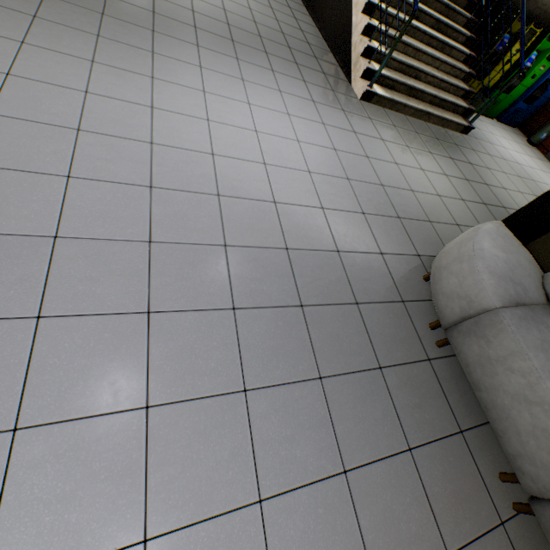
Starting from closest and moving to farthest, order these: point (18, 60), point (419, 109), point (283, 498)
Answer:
point (283, 498) < point (18, 60) < point (419, 109)

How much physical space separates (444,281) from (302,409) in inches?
60.6

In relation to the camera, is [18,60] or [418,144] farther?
[418,144]

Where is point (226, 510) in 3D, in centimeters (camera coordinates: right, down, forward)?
(-22, 108, 126)

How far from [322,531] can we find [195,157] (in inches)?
104

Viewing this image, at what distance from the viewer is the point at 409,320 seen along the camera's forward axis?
7.55ft

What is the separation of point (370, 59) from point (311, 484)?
547 centimetres

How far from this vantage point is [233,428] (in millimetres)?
1437

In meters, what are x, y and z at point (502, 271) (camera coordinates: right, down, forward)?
(1.66, -0.03, 2.01)

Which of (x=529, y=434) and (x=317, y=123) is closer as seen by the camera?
(x=529, y=434)

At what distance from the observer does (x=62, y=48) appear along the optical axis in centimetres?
246

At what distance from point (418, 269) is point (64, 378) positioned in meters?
2.84

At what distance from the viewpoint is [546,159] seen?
22.5 ft

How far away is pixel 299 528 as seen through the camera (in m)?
1.32

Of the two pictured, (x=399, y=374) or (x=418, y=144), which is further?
(x=418, y=144)

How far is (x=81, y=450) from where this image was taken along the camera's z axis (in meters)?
1.19

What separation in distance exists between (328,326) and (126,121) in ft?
7.66

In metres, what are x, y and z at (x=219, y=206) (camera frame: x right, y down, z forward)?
(-0.44, -0.54, 2.18)

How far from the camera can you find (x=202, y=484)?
1.28 metres

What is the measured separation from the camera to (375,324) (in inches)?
84.4

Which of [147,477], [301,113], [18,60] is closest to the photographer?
[147,477]

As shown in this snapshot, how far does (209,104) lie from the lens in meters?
2.84

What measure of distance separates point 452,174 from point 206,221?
4.06 metres
